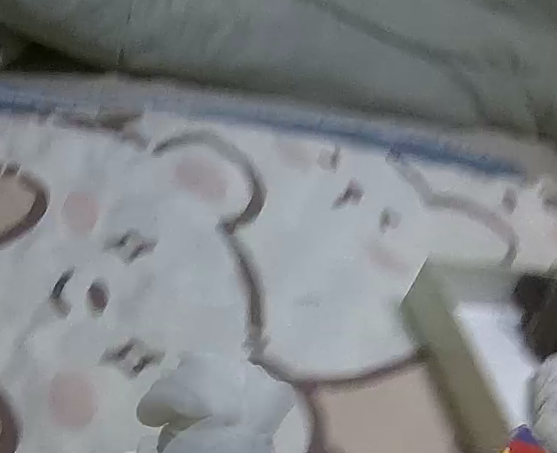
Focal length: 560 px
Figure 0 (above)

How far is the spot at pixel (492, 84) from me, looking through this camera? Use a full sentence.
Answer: The image puts the spot at pixel (492, 84) at a depth of 0.842 m.
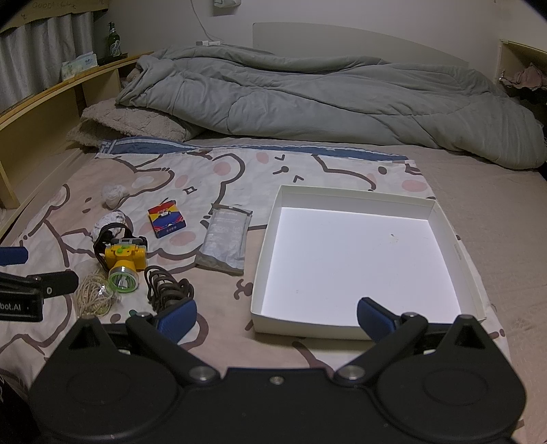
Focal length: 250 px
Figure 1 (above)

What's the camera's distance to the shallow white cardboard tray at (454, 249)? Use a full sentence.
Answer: The camera is separated from the shallow white cardboard tray at (454, 249) by 0.359 m.
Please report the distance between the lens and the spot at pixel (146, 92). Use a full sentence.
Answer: In camera coordinates, the spot at pixel (146, 92) has a depth of 0.637 m.
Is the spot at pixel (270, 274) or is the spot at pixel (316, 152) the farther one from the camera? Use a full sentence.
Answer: From the camera's viewpoint, the farther of the spot at pixel (270, 274) and the spot at pixel (316, 152) is the spot at pixel (316, 152).
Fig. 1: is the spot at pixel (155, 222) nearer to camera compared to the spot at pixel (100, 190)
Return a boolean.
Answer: True
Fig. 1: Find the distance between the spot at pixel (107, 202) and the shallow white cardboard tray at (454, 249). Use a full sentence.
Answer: The vector from the spot at pixel (107, 202) to the shallow white cardboard tray at (454, 249) has a length of 0.714 m.
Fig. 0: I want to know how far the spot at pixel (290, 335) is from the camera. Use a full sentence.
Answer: The camera depth at the spot at pixel (290, 335) is 0.372 m.
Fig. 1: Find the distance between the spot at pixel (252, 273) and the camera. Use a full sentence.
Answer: The camera sees the spot at pixel (252, 273) at a depth of 0.379 m.
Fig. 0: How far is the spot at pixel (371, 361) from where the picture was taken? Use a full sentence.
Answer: The spot at pixel (371, 361) lies at roughly 0.377 m from the camera.
